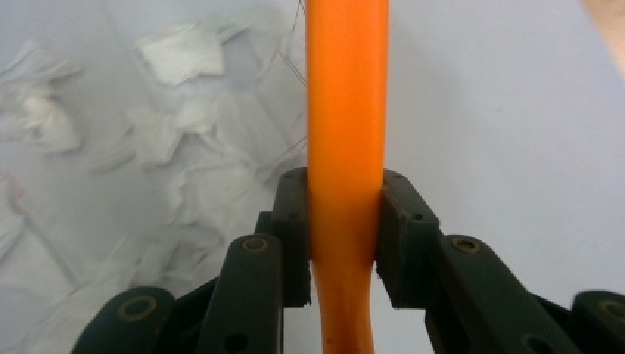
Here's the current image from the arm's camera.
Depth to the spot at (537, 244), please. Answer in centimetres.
21.0 cm.
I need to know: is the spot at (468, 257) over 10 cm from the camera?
No.
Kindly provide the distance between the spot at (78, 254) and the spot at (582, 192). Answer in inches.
12.6 in.
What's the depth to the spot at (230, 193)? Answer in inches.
7.4 in.
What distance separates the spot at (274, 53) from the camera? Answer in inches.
7.9 in.
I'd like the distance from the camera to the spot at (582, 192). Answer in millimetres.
217 mm.
